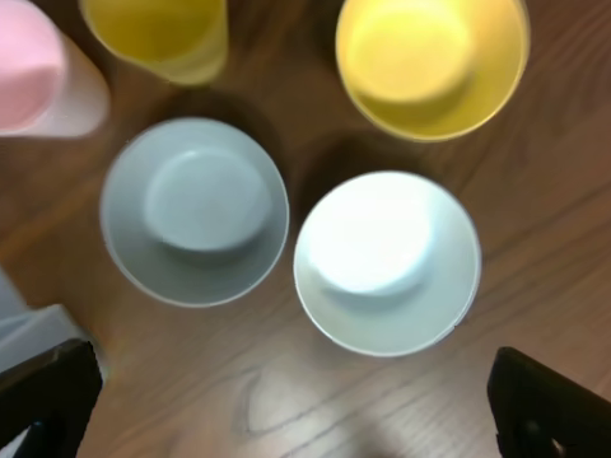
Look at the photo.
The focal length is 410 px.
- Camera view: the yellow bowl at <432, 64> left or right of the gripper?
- Right
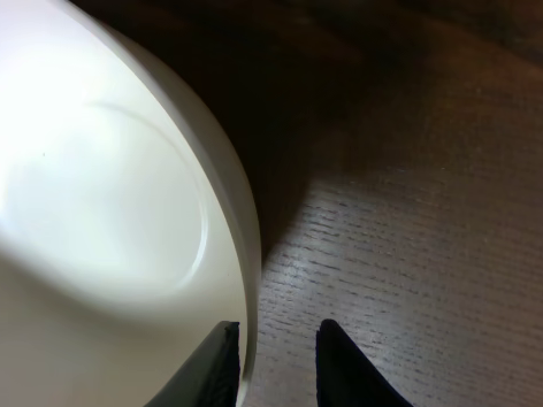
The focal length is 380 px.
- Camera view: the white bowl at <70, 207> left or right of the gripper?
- Left
